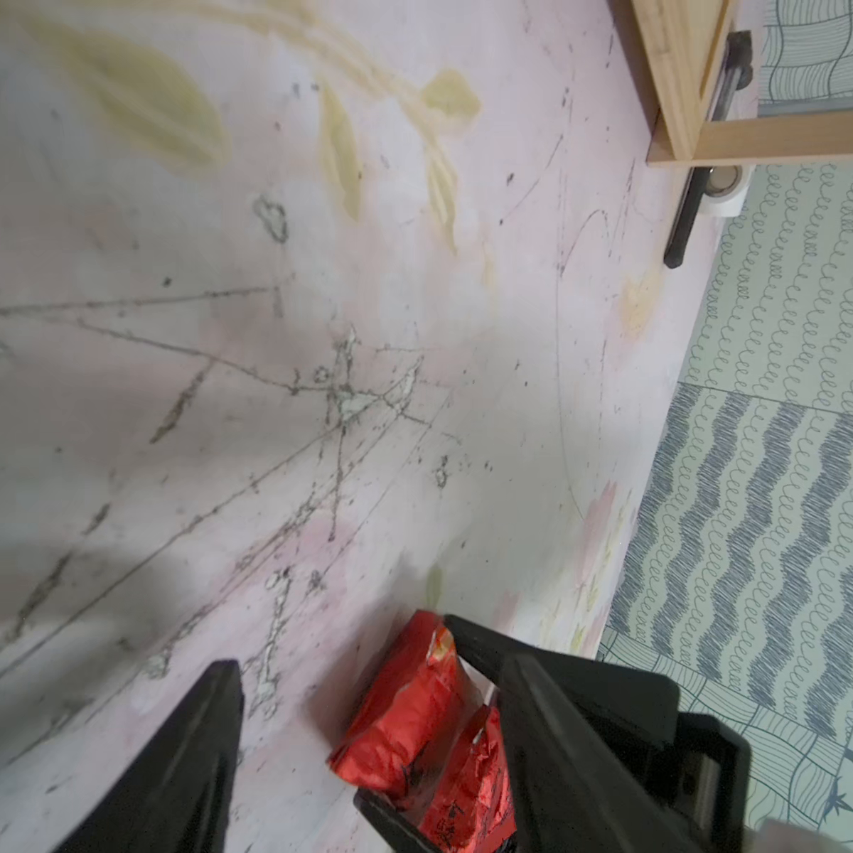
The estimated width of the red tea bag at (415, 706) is 3.3 centimeters.
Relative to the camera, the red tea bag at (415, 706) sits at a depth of 15.7 centimeters.
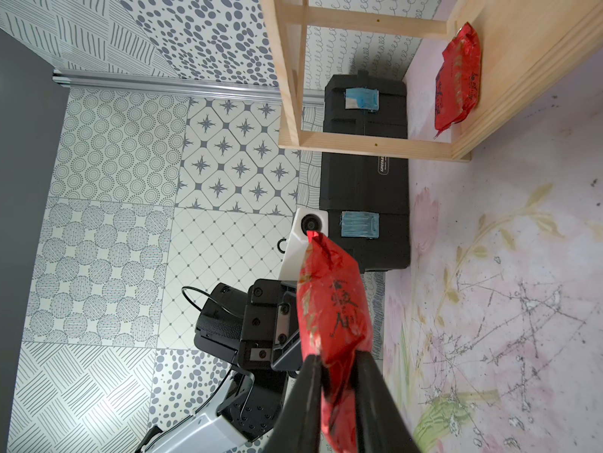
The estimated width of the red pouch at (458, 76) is 4.9 centimeters.
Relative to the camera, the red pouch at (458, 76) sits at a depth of 25.6 centimeters.
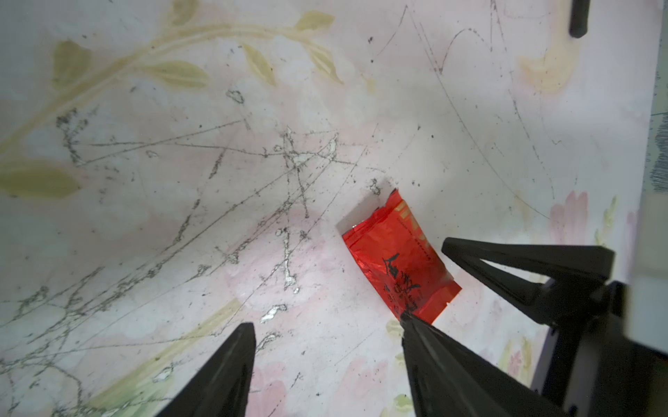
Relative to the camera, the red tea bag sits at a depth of 16.4 centimeters.
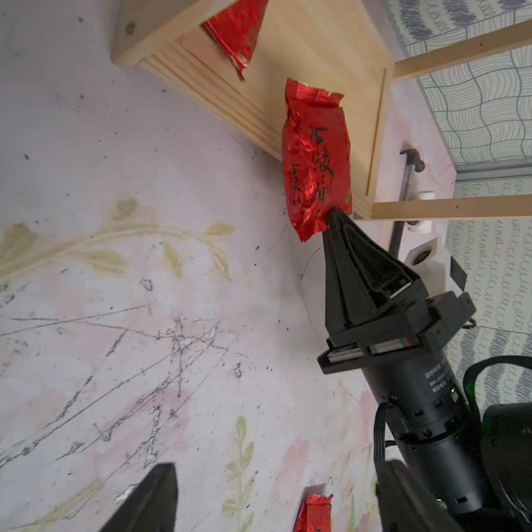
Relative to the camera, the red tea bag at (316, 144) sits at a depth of 21.7 centimeters.
